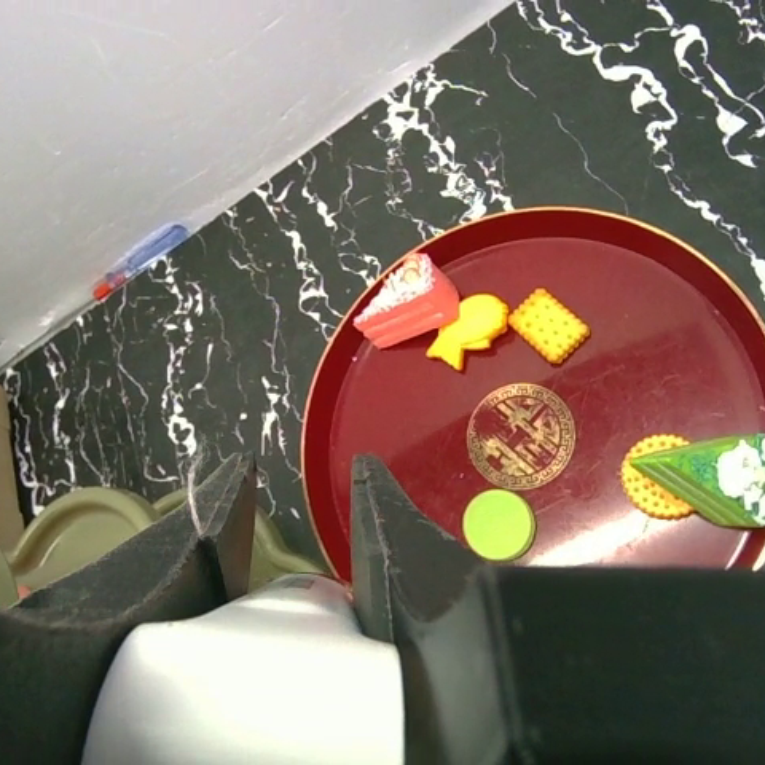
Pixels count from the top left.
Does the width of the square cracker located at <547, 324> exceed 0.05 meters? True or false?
False.
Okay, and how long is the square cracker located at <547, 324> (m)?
0.047 meters.
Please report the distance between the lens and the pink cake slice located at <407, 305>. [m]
0.470 meters, roughly.
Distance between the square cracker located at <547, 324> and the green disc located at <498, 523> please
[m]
Approximately 0.133 meters.
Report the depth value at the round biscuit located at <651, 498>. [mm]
The camera is 394 millimeters from the round biscuit located at <651, 498>.
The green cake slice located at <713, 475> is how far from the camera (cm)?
About 34.8 centimeters.
